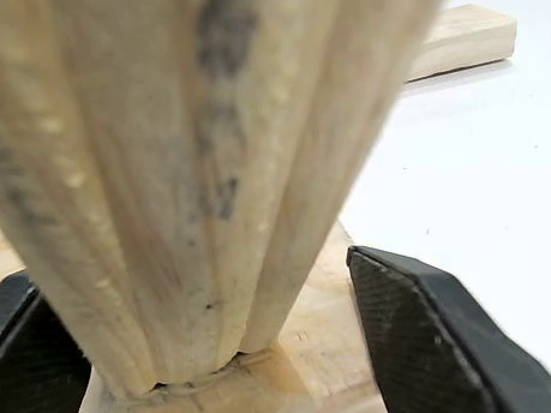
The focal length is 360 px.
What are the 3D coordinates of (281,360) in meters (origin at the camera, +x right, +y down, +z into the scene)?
(0.001, 0.037, 0.086)

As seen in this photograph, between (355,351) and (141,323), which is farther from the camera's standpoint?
(355,351)

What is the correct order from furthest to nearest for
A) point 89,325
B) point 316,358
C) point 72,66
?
point 316,358 → point 89,325 → point 72,66

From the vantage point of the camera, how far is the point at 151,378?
0.239 ft

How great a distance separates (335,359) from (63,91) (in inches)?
3.10

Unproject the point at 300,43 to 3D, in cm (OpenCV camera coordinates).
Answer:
(0.2, -1.6, 3.7)

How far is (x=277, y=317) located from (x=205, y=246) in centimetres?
3.2

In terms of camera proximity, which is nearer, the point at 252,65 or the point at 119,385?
the point at 252,65

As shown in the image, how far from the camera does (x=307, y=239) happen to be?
0.056 meters

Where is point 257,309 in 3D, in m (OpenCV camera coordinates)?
(-0.003, 0.019, 0.068)

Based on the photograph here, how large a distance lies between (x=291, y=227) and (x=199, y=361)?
0.127ft

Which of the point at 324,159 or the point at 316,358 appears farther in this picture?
the point at 316,358

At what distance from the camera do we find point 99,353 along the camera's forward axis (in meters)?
0.061

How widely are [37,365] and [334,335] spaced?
0.216ft

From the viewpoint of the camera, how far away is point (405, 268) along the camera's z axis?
0.075m

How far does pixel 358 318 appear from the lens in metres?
0.095

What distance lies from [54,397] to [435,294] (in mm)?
73

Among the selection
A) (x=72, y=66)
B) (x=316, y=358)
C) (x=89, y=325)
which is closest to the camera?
(x=72, y=66)

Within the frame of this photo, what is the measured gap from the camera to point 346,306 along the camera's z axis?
0.320ft

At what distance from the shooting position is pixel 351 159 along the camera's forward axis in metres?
0.050

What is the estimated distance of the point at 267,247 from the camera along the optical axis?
2.14 inches

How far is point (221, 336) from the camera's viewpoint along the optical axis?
6.6 centimetres

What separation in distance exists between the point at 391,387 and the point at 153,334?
50mm
